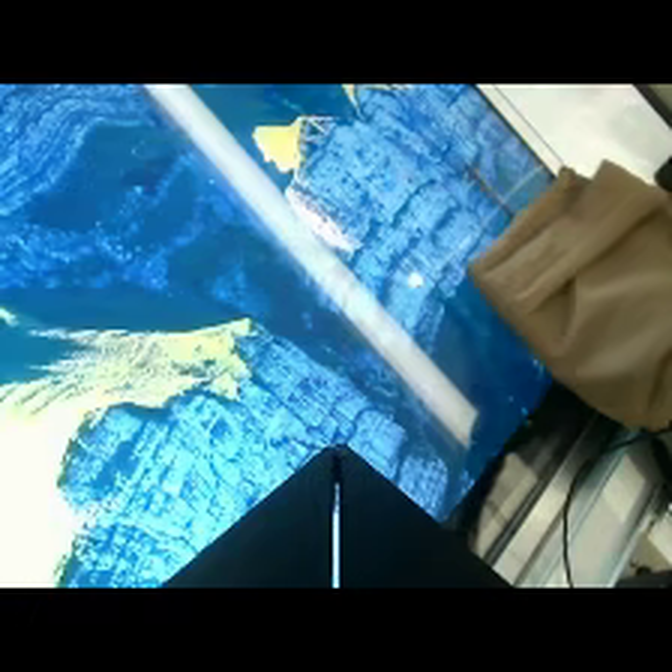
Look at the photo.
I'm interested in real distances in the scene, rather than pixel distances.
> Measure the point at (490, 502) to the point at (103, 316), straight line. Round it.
Just about 41 cm.
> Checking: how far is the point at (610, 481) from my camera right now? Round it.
I'd say 79 cm.
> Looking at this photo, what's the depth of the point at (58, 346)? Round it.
Depth: 59 cm.
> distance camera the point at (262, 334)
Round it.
About 68 cm from the camera.
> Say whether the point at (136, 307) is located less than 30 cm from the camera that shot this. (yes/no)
No
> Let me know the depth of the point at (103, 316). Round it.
62 cm, roughly.
